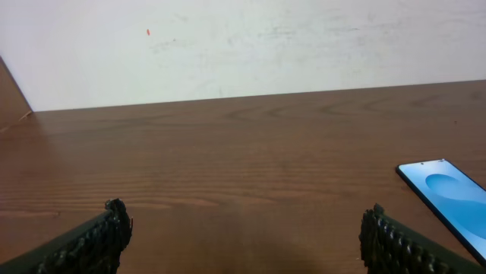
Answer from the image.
Compared with the jaws, the phone is off to the right.
The phone lies ahead of the gripper tips, along the gripper axis, by 16.7 cm.
